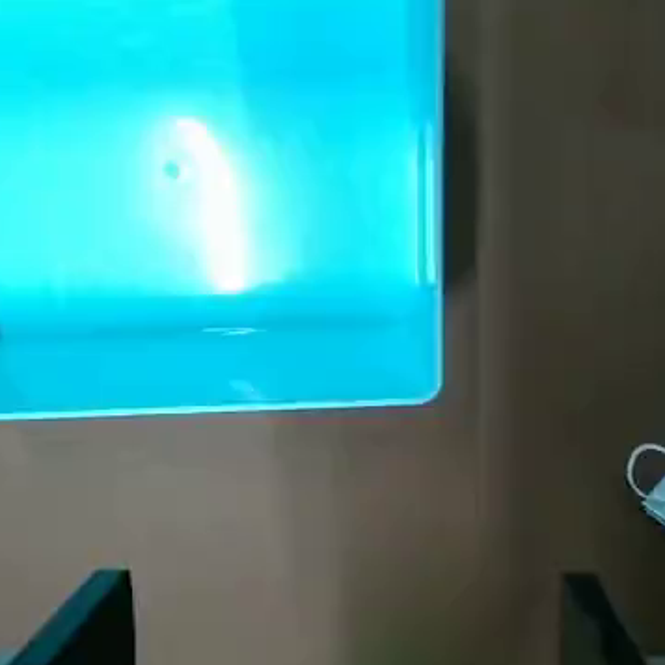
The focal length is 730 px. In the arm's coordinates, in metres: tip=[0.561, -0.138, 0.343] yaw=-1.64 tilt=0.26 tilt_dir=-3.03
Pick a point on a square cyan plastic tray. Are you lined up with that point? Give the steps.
Square cyan plastic tray: at (122, 172)
Going straight down, the gripper lands at: (358, 228)
Offset right in the picture ≈ -0.150 m
Offset up in the picture ≈ 0.039 m
Picture right, in the arm's axes = (cos(yaw), sin(yaw)) = (cos(-1.64), sin(-1.64)) = (-0.069, -0.998)
Picture up, in the arm's axes = (-sin(yaw), cos(yaw)) = (0.998, -0.069)
Move = offset right × picture right + offset up × picture up = -0.150 × (-0.069, -0.998) + 0.039 × (0.998, -0.069) = (0.049, 0.147) m
Target = tip + move = (0.561, -0.138) + (0.049, 0.147) = (0.610, 0.009) m
Distance to move = √(0.049² + 0.147²) = 0.155 m
Lined up (within 0.02 m)? 0.155 ≥ 0.02, so no
